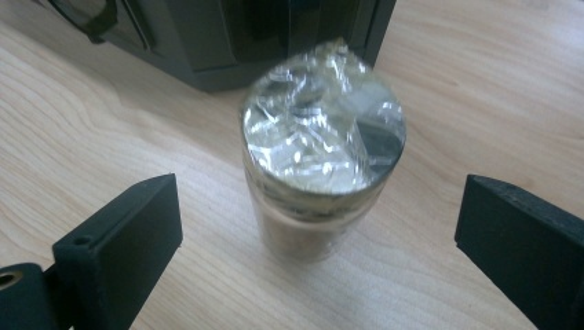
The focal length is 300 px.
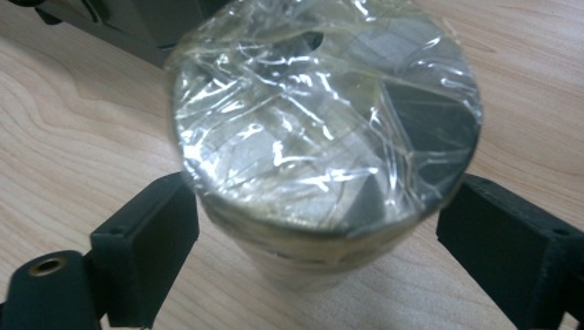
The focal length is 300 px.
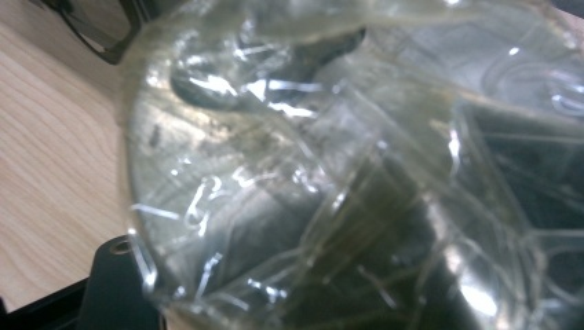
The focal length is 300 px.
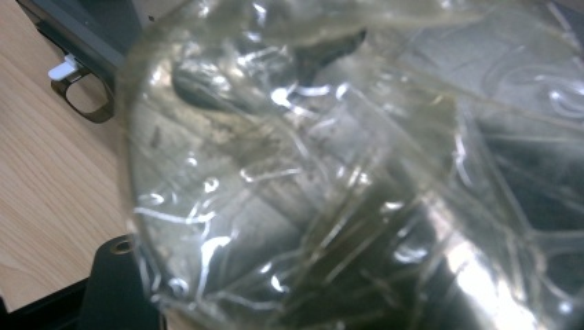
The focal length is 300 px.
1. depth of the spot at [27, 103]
~12.3 in
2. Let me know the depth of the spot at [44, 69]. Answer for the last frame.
~13.2 in
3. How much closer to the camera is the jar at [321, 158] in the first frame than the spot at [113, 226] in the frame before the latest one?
3.7 in
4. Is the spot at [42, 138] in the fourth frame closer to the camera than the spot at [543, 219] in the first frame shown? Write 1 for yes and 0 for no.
0
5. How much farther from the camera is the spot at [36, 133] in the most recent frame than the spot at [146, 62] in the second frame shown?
4.3 in
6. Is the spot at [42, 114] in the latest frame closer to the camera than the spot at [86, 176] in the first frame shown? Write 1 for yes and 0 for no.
0
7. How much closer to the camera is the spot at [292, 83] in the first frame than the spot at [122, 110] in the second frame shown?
3.1 in
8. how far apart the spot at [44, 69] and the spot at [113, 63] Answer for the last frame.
~9.4 in
